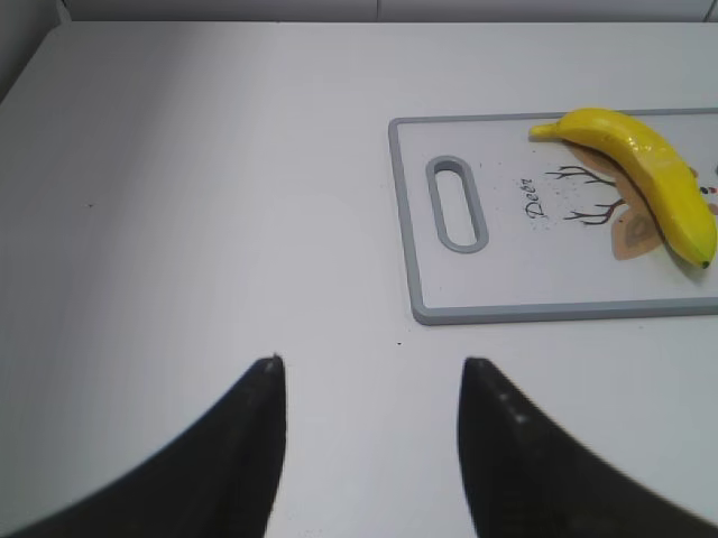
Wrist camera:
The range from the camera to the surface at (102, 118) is 533 millimeters.
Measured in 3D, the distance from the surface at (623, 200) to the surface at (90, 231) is 436 millimeters.
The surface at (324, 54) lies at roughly 610 millimeters from the camera.
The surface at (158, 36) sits 629 millimeters from the camera.
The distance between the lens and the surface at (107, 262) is 423 millimeters.
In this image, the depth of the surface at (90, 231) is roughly 443 millimeters.
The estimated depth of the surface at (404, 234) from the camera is 439 millimeters.
